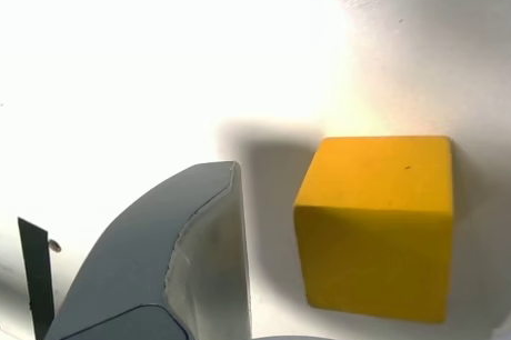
> Looking at the yellow cube, how wide is it? Report lengths in millimetres. No need to be exact. Return JSON.
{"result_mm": 38}
> Guess the length of the yellow cube. Report lengths in millimetres. No need to be exact. Return JSON.
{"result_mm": 55}
